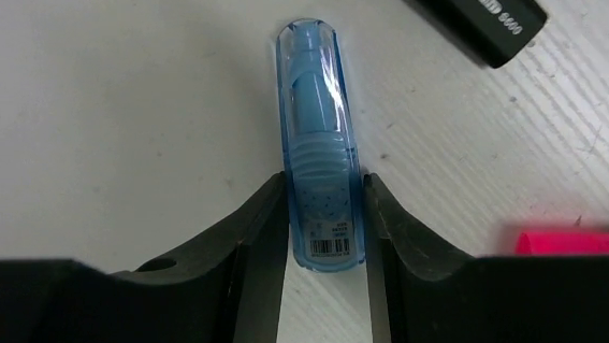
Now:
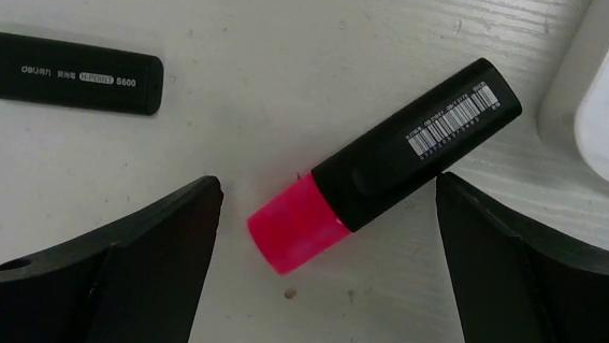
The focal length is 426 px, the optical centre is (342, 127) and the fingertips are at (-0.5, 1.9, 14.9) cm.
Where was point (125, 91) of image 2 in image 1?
[498, 30]
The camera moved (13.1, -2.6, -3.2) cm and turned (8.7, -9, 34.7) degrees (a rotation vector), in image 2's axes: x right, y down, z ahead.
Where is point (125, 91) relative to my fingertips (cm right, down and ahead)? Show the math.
Match in image 1: (498, 30)
Lens distortion: small
Without the rotation = (498, 30) rotated by (-8.7, 9, -34.7) degrees = (499, -3)
Disparity in x = 499 - 125 = 374 px
Pixels from centre = 499 - 342 = 157 px
Depth = (focal length · move right - pixels from centre · move ahead) / disparity = (426 · 13.1 - 157 · (-3.2)) / 374 = (5580.6 - (-502.4)) / 374 = 6083 / 374 = 16.3 cm
Right of the camera = (x - centre x) · depth / focal length = (125 - 342) · 16.3 / 426 = -8.3 cm
Down from the camera = (y - centre y) · depth / focal length = (91 - 127) · 16.3 / 426 = -1.4 cm
From the fingertips = (right, down, depth) - fingertips = (-8.3, -1.4, 16.3) - (-0.5, 1.9, 14.9) = (-7.8, -3.3, 1.4) cm
Between the fingers? no
